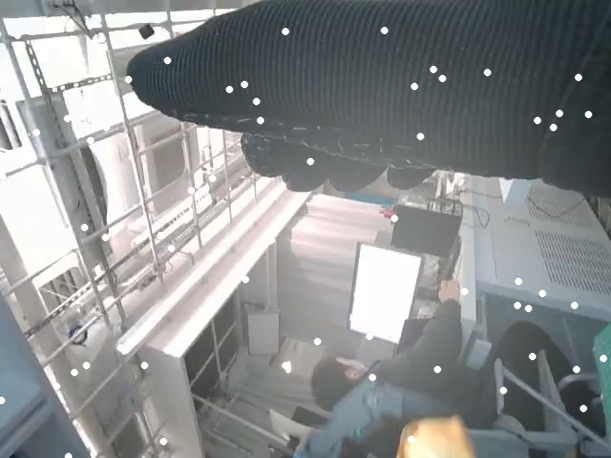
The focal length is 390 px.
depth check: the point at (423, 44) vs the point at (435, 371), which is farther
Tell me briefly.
Farther: the point at (435, 371)
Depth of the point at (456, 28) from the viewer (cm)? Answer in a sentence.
I'd say 5.5 cm.
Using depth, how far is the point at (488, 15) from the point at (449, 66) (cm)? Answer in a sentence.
That's roughly 0.8 cm.
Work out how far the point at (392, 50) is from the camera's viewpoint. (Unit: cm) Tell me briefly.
Close to 5.9 cm.
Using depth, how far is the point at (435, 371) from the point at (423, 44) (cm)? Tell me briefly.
About 121.4 cm apart.
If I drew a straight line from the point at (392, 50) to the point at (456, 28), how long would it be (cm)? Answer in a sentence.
I'd say 0.9 cm.
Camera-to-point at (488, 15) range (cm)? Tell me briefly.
Somewhere near 5.4 cm.
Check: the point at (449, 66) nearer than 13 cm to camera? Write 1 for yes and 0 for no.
1
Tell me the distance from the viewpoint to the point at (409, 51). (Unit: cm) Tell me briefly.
Roughly 5.8 cm from the viewpoint.
